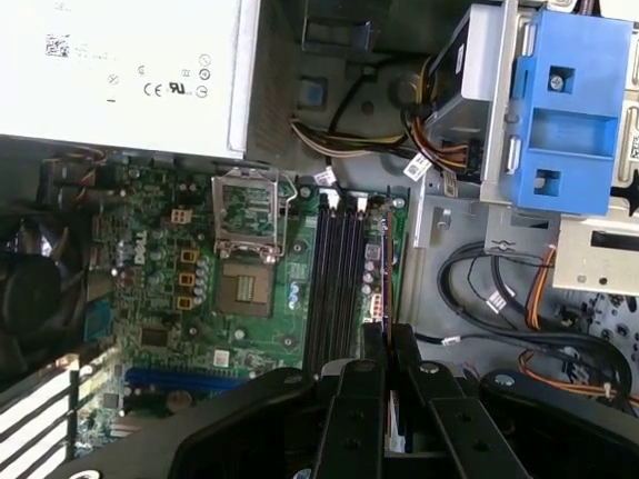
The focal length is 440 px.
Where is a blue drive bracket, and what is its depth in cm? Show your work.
Location: (569, 85)
Opposite edges: (553, 210), (578, 16)
Size in the image = sqrt((578 - 553)^2 + (210 - 16)^2) = 196 px
Actual size ≈ 8.1 cm
Depth = focal length * actual size / size in the image = 440 * 8.1 / 196 = 18.2 cm
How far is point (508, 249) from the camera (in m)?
0.300
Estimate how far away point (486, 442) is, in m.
0.080
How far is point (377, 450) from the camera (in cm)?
7.8
